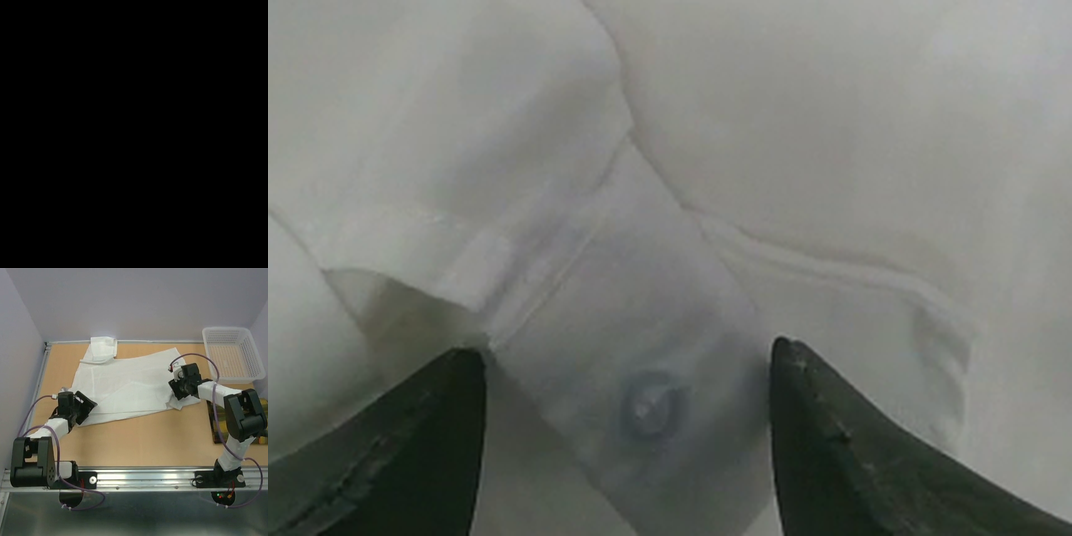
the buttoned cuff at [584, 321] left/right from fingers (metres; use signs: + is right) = -0.007
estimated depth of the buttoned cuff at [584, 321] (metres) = 0.153
